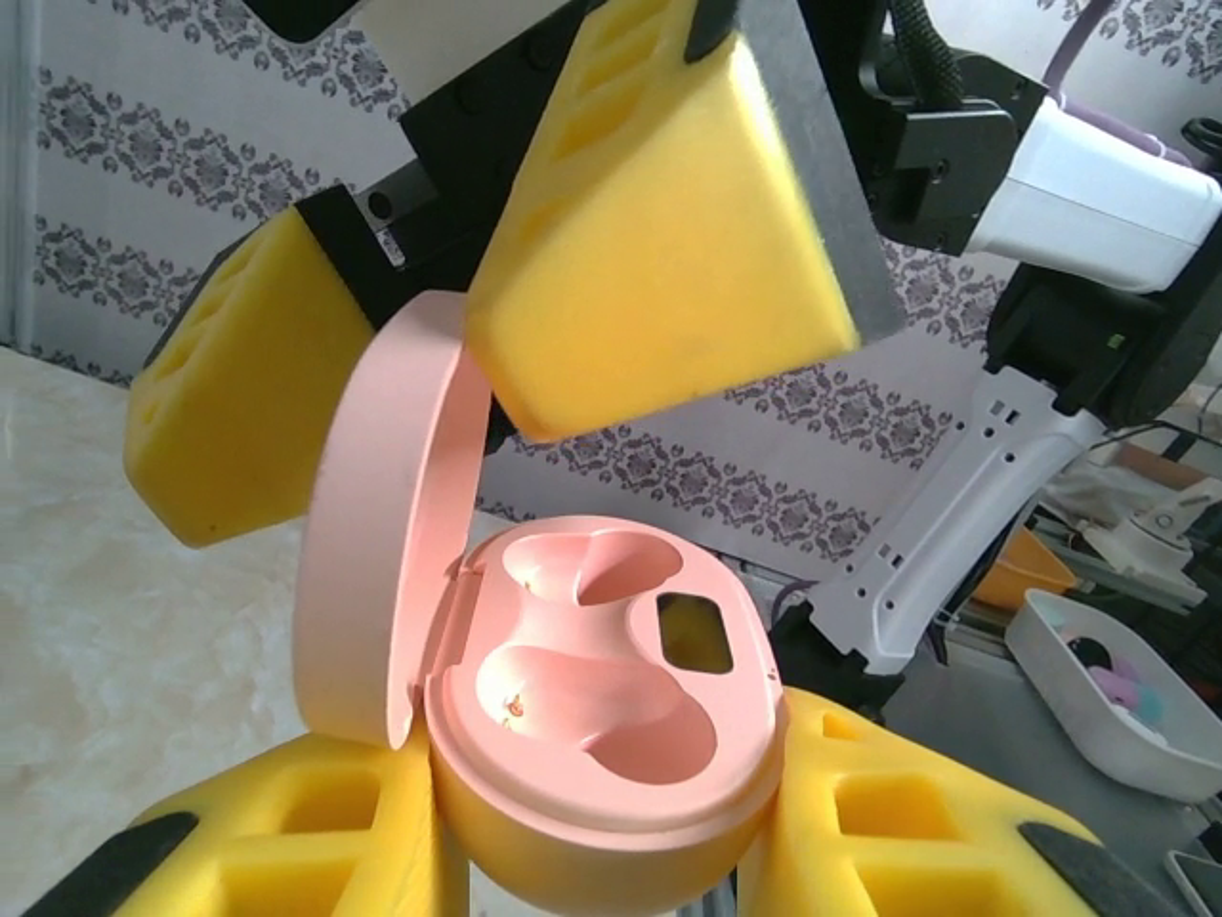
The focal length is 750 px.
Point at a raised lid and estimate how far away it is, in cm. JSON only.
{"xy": [380, 533], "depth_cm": 6.2}
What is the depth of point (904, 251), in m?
0.683
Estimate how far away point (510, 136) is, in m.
0.140
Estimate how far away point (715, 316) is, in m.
0.075
